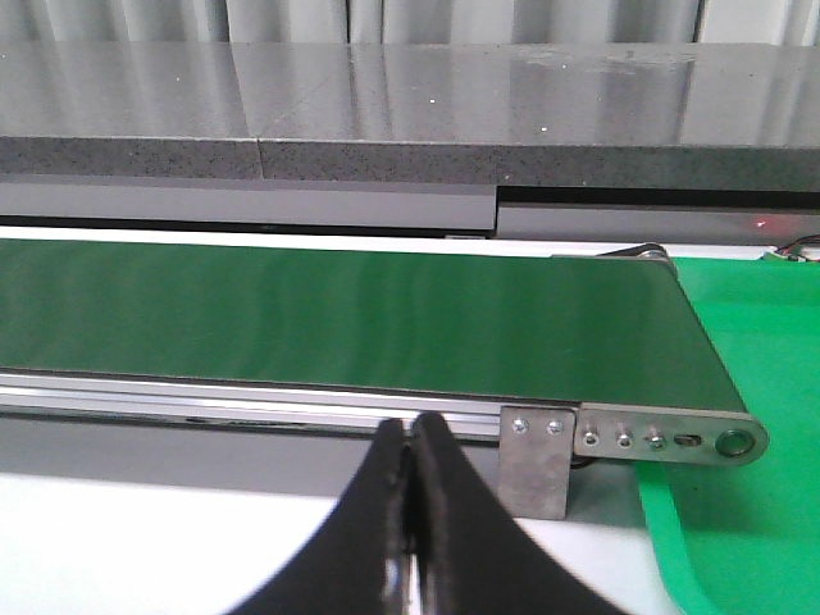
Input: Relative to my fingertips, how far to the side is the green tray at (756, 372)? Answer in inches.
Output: right: 8.9
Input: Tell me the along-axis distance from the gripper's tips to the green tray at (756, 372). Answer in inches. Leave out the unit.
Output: 11.0
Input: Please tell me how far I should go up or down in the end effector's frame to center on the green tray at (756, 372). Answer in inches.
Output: down: 4.9
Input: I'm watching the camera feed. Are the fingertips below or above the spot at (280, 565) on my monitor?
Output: above
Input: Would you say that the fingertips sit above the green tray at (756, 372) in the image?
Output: no
